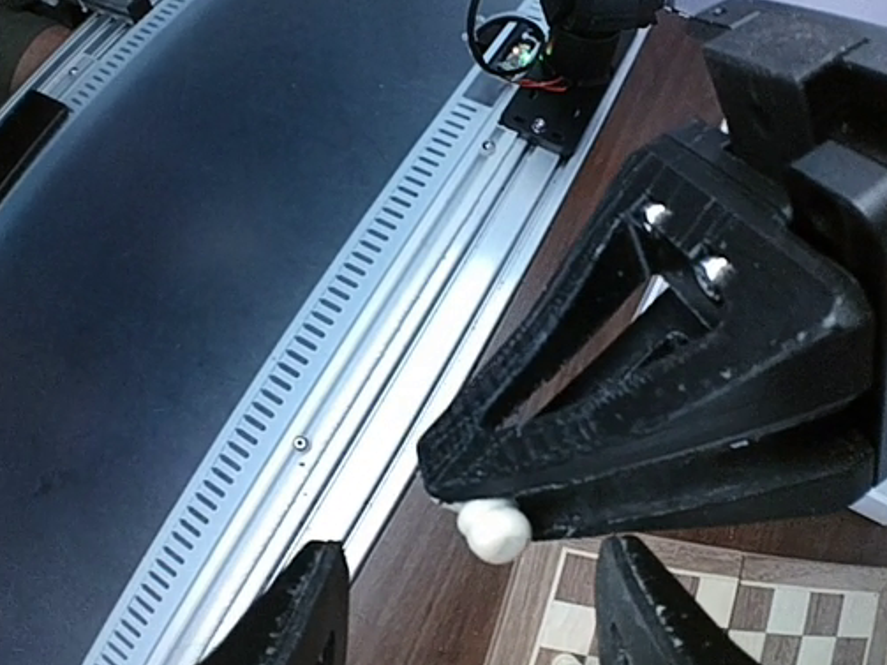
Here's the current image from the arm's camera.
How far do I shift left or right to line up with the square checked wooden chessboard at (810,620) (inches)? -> 8.9 in to the right
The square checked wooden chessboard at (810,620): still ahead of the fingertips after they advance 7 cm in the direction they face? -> yes
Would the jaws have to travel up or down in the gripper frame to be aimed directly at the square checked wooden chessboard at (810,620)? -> down
